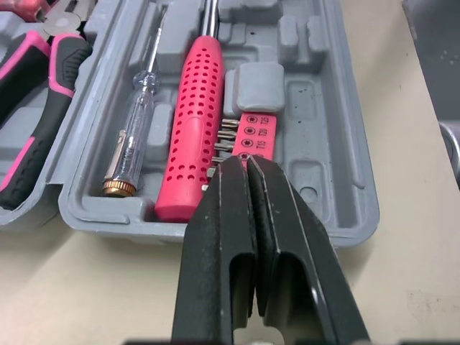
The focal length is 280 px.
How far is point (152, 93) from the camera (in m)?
0.137
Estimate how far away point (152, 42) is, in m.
0.154
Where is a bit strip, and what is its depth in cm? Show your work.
Position in the image: (249, 135)
Edges: (218, 137), (274, 141)
Size in the image = √((274 − 218)² + (141 − 137)²) = 56 px
True size ≈ 2.4 cm
Depth = focal length × true size ÷ size in the image = 280 × 2.4 ÷ 56 = 12.0 cm
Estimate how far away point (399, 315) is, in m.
0.094
